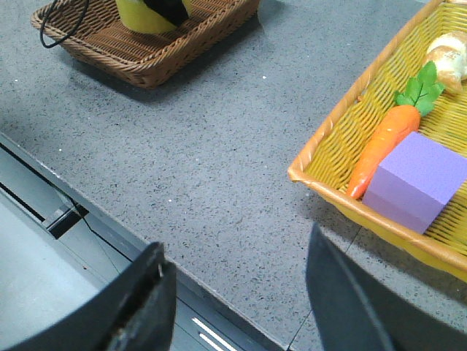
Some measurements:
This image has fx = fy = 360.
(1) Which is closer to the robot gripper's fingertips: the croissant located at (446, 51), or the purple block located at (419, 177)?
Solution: the purple block
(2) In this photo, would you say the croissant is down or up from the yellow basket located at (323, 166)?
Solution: up
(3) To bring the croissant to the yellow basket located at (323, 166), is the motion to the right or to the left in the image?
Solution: left
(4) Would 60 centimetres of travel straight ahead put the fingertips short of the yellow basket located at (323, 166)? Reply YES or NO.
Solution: NO
